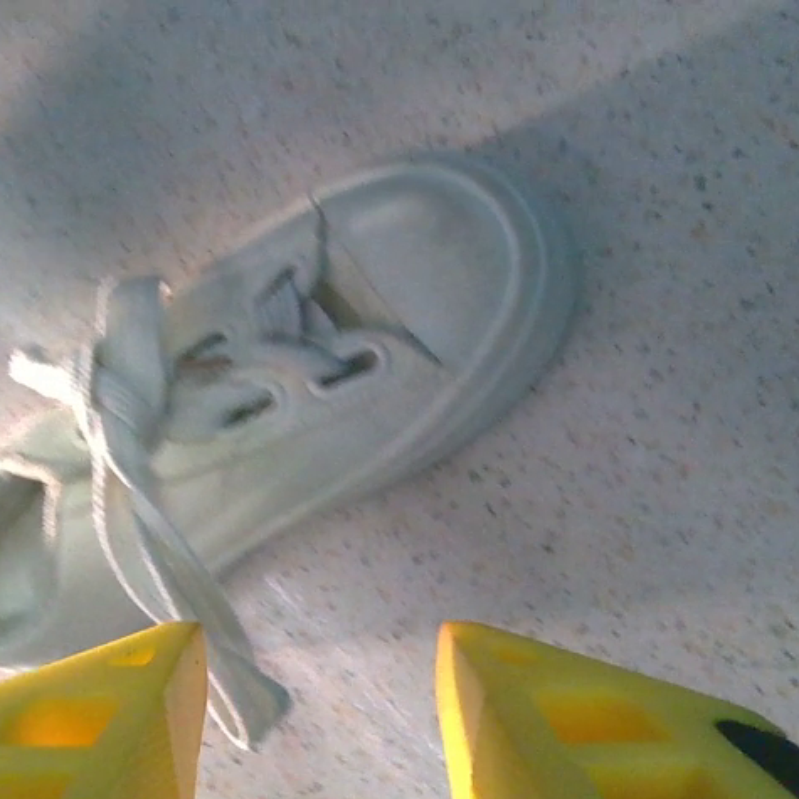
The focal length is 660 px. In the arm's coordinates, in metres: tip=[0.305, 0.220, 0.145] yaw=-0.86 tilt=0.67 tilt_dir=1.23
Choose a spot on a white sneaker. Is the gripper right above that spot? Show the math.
White sneaker: at (369, 332)
Where the gripper would land: (471, 555)
Offset right in the picture ≈ -0.017 m
Offset up in the picture ≈ 0.066 m
Picture right, in the arm's axes = (cos(yaw), sin(yaw)) = (cos(-0.86), sin(-0.86)) = (0.652, -0.758)
Picture up, in the arm's axes = (-sin(yaw), cos(yaw)) = (0.758, 0.652)
Move = offset right × picture right + offset up × picture up = -0.017 × (0.652, -0.758) + 0.066 × (0.758, 0.652) = (0.039, 0.056) m
Target = tip + move = (0.305, 0.220) + (0.039, 0.056) = (0.344, 0.276) m
Distance to move = √(0.039² + 0.056²) = 0.068 m
Lined up (within 0.02 m)? 0.068 ≥ 0.02, so no
